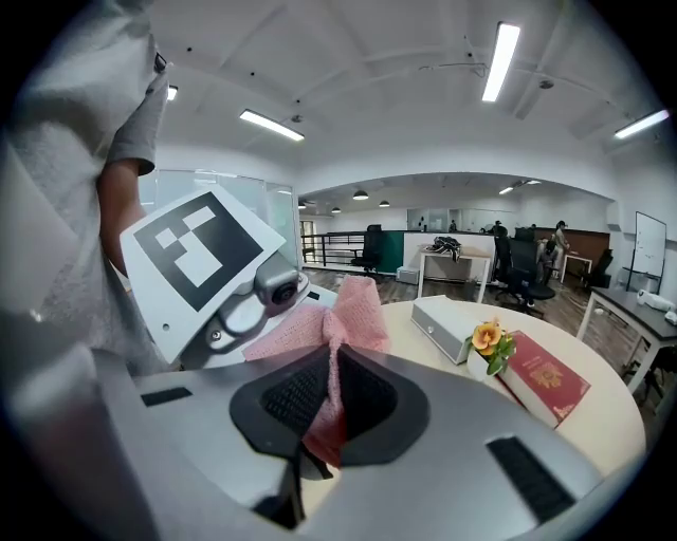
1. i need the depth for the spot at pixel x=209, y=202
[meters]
Somewhere near 0.07 metres.
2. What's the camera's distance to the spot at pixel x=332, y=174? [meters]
The spot at pixel x=332, y=174 sits about 3.46 metres away.
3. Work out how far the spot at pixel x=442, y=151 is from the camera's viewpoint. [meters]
2.28 metres.
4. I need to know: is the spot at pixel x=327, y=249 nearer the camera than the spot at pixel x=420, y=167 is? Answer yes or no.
no
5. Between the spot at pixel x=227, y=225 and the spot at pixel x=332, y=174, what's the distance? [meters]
Close to 4.02 metres.
